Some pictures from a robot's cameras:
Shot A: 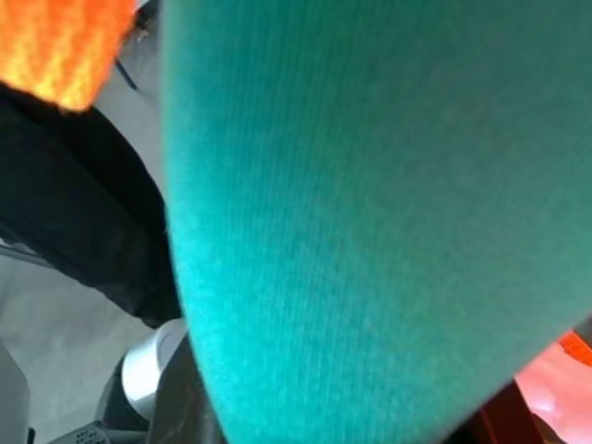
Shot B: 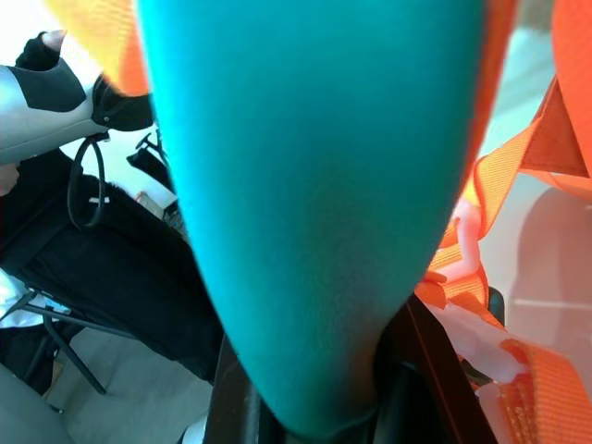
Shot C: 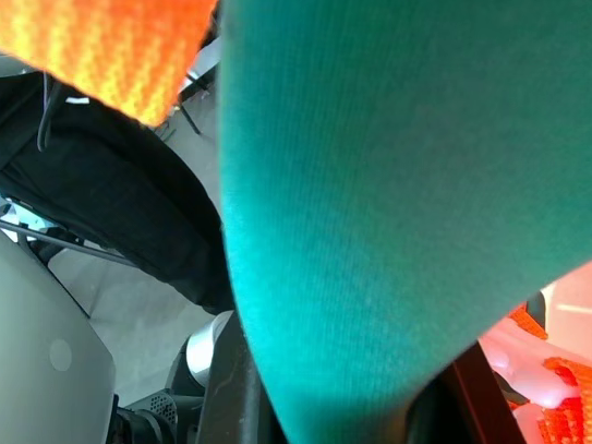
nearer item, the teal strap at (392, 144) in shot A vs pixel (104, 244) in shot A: the teal strap at (392, 144) in shot A
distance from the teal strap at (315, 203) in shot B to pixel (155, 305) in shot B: 34.6 inches
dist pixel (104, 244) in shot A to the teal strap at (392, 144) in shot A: 30.9 inches
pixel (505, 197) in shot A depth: 2.1 inches
